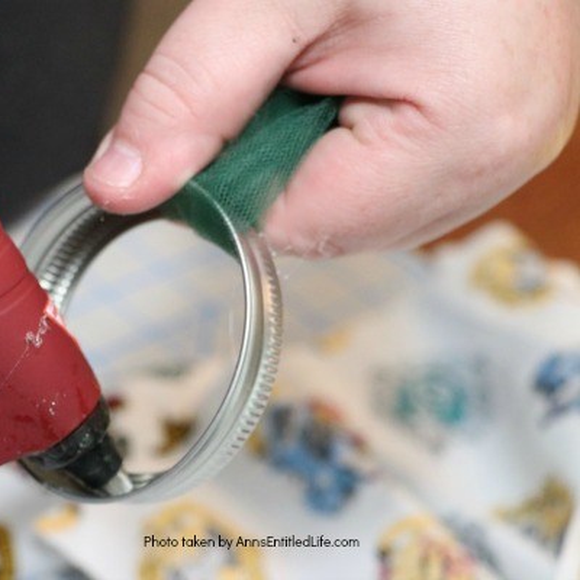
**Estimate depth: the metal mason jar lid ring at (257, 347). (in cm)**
~37 cm

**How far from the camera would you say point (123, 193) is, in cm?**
~39 cm

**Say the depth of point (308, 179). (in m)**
~0.40 m

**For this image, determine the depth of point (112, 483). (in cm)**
~38 cm

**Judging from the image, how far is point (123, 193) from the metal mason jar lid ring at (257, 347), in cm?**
~5 cm

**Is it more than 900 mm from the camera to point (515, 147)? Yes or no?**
No

